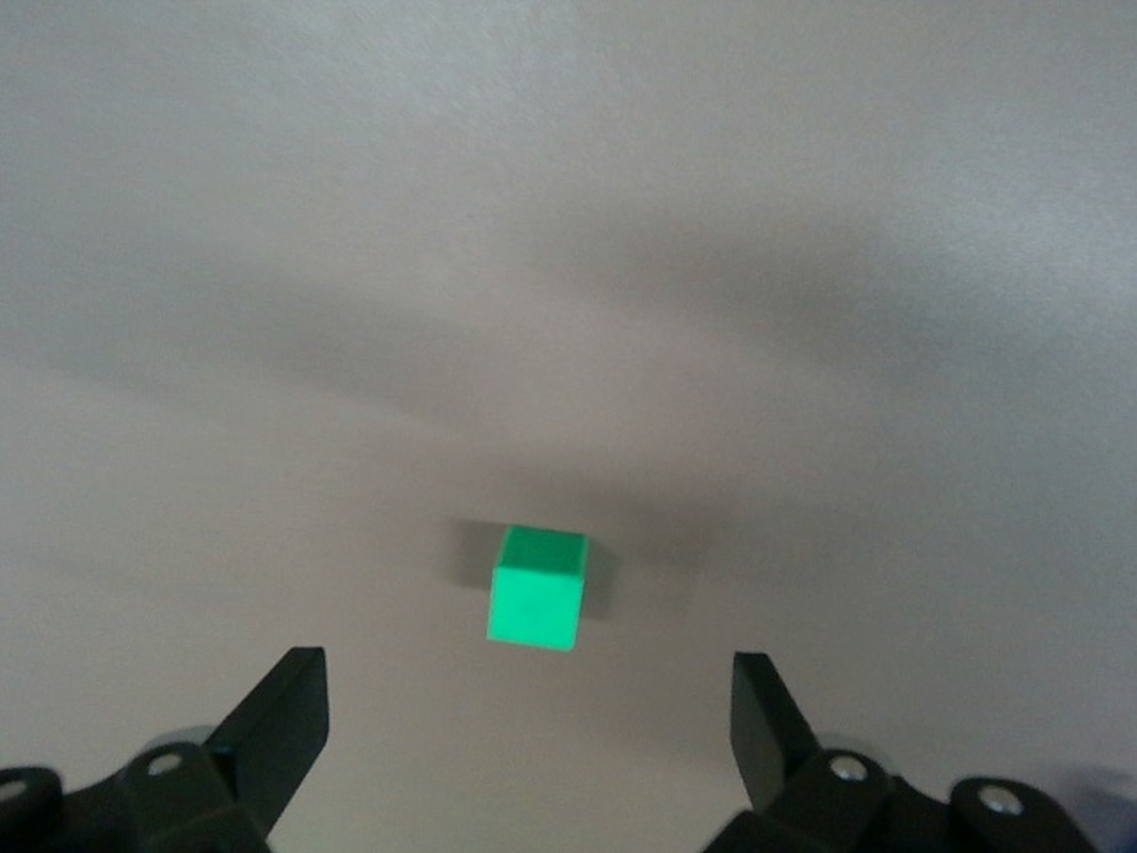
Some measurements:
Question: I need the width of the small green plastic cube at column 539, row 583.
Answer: About 0.035 m.

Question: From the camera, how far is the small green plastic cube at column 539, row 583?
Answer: About 0.266 m.

